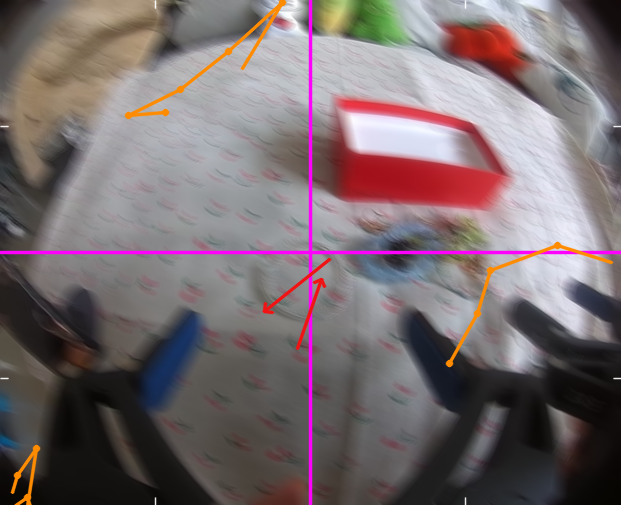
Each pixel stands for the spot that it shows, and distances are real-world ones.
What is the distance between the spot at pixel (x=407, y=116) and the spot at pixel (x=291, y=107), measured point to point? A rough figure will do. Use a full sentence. distance from the spot at pixel (x=407, y=116) to the spot at pixel (x=291, y=107) is roughly 6 in
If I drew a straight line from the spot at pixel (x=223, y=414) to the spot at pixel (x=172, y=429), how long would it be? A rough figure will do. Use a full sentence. The Euclidean distance from the spot at pixel (x=223, y=414) to the spot at pixel (x=172, y=429) measures 2 in.
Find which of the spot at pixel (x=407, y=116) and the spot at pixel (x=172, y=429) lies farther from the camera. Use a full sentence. Out of the spot at pixel (x=407, y=116) and the spot at pixel (x=172, y=429), the one further from the camera is the spot at pixel (x=407, y=116).
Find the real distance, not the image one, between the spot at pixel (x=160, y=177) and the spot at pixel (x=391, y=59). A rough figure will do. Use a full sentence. The actual distance between the spot at pixel (x=160, y=177) and the spot at pixel (x=391, y=59) is close to 18 in.
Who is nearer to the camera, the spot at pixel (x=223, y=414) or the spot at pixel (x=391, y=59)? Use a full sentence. The spot at pixel (x=223, y=414) and the spot at pixel (x=391, y=59) differ in depth, and the closer of them is the spot at pixel (x=223, y=414).
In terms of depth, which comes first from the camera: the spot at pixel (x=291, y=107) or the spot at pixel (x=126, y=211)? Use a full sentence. Between the spot at pixel (x=291, y=107) and the spot at pixel (x=126, y=211), the one closer to the camera is the spot at pixel (x=126, y=211).
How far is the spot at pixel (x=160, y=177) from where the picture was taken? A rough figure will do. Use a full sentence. The depth of the spot at pixel (x=160, y=177) is 9 in.
